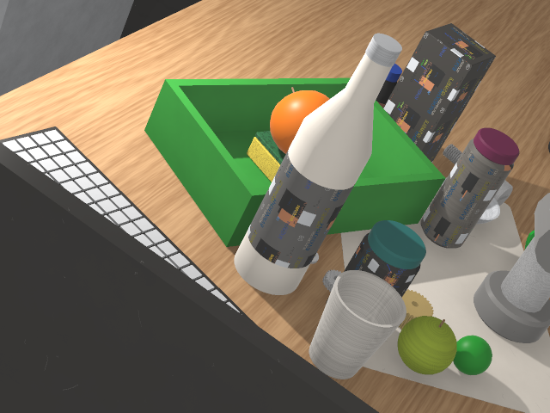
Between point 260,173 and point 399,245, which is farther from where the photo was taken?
point 260,173

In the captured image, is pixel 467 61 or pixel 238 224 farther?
pixel 467 61

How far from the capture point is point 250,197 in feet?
3.96

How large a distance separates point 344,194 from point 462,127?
0.58 meters

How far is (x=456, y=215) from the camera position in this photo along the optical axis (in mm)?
1380

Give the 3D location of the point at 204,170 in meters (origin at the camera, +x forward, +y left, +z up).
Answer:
(1.265, 0.077, 0.039)

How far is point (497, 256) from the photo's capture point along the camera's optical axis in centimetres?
144.8

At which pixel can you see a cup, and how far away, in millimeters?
(351, 333), 1107 millimeters

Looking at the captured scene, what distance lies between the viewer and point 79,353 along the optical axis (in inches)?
36.32

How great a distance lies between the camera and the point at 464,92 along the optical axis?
56.50 inches

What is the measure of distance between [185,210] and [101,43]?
1552 millimetres

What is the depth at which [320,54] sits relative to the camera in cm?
168.2

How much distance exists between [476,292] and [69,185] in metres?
0.49

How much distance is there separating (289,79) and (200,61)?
16.0cm

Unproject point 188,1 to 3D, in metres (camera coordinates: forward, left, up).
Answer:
(3.337, 0.251, 0.596)

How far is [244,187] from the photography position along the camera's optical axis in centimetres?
121.3

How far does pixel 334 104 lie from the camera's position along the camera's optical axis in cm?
110.8

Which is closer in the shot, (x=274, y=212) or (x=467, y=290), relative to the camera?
(x=274, y=212)

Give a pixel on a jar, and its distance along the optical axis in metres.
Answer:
[469,188], 1.357 metres
